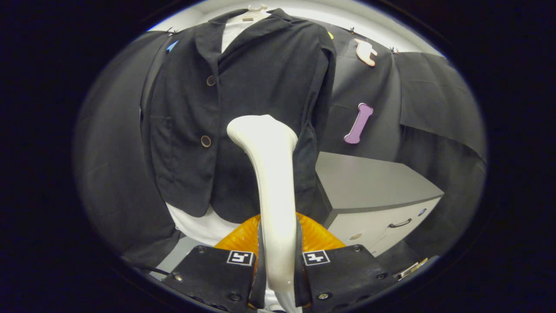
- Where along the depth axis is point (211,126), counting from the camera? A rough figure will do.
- Close to 0.21 m.
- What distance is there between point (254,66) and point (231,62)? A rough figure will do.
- About 0.05 m apart.
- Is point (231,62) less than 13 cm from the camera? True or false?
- false
